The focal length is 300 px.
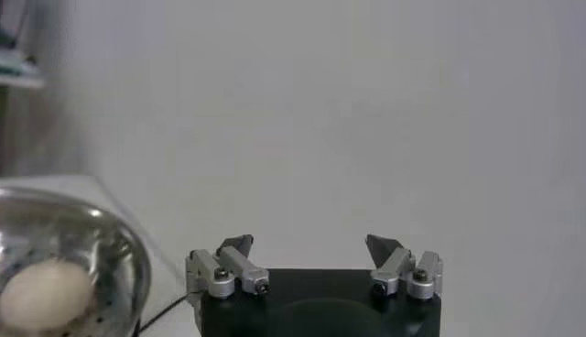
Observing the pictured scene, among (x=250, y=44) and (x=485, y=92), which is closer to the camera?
(x=485, y=92)

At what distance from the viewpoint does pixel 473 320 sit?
315mm

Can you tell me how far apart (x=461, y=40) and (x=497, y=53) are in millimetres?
37

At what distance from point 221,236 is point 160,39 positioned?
0.438m

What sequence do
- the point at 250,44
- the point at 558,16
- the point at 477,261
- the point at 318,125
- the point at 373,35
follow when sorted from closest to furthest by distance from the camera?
the point at 558,16
the point at 477,261
the point at 373,35
the point at 318,125
the point at 250,44

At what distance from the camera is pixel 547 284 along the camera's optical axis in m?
0.277

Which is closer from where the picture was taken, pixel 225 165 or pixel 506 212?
pixel 506 212

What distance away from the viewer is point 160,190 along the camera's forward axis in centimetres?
65.5

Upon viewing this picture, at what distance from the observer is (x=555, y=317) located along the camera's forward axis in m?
0.276

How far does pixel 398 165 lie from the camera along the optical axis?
35.3 centimetres

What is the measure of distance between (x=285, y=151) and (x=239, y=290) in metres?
0.319

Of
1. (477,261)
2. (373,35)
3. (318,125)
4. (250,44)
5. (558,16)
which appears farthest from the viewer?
(250,44)

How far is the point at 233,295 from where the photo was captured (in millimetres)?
143

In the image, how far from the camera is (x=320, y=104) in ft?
1.356

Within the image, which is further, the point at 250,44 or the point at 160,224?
the point at 160,224

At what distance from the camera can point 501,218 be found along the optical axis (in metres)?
0.295

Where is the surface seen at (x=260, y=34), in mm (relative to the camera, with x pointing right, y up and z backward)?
(-57, 214, -472)

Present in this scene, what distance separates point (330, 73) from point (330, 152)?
0.105m

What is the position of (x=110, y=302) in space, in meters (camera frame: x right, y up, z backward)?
(-0.207, -0.147, -0.330)

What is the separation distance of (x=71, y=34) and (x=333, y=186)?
0.967 metres

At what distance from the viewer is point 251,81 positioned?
0.489 metres

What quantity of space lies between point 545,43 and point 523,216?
0.160 metres

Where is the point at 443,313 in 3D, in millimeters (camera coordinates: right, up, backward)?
(163, -159, -329)
